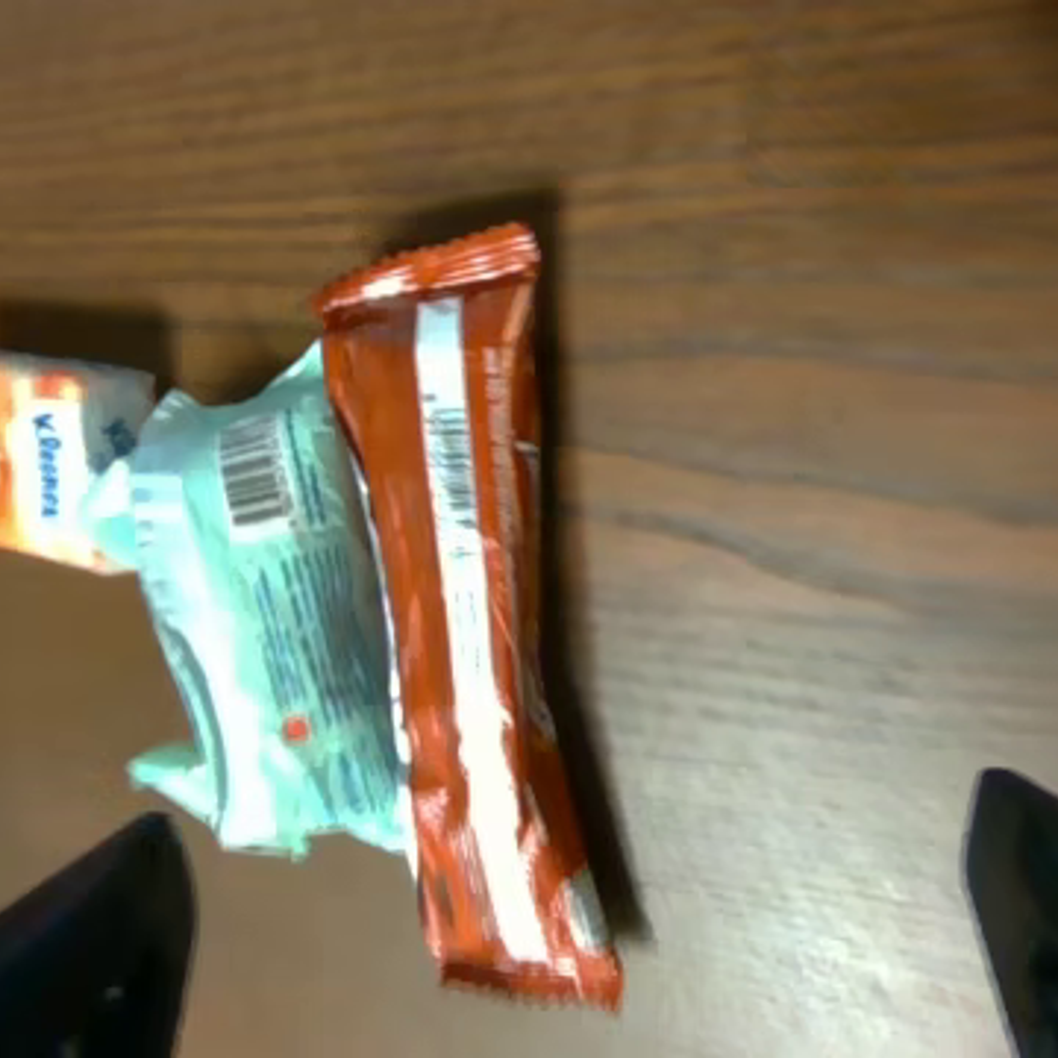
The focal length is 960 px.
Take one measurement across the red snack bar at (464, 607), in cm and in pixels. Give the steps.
Actual span ≈ 16.8 cm
Edge pixels: (423, 252), (510, 990)
Apparent span = √((510 − 423)² + (990 − 252)²) = 743 px
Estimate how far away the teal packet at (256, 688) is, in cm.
22.3
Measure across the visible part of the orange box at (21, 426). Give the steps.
Actual span ≈ 5.2 cm
Edge pixels: (0, 544), (34, 356)
Apparent span = √((34 − 0)² + (544 − 356)²) = 191 px
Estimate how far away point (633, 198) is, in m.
0.192
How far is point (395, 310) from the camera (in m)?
0.198
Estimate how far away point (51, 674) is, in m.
0.302
